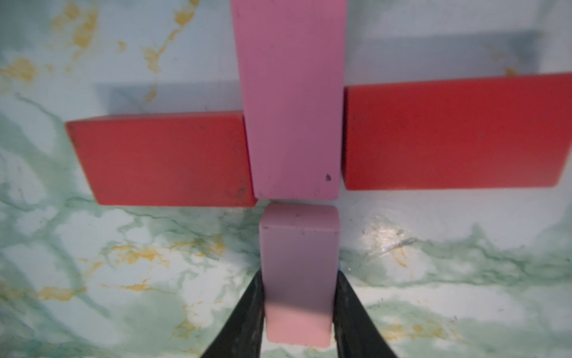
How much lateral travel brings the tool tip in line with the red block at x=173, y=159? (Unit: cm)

left: 4.0 cm

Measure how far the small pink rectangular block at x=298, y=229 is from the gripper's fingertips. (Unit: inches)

1.5 in

